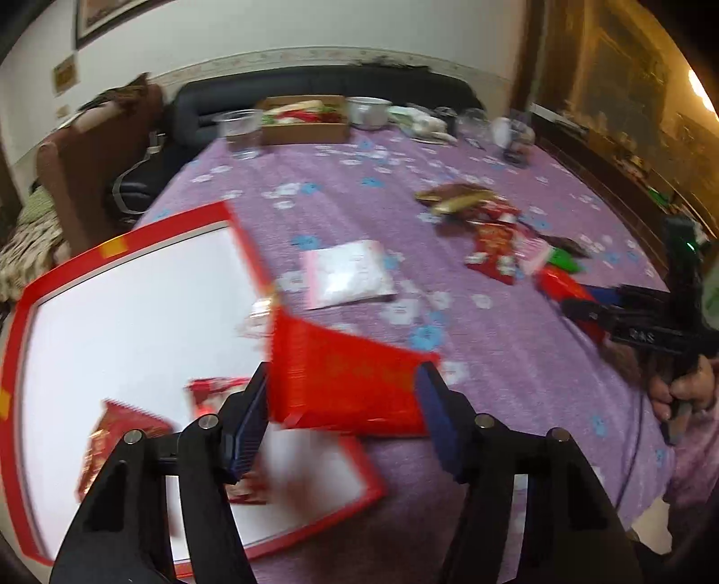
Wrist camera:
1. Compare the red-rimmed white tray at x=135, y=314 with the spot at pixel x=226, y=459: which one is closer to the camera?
The spot at pixel x=226, y=459 is nearer the lens.
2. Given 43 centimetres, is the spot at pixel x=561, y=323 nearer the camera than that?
yes
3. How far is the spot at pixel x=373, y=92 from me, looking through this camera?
117.8 centimetres, roughly.
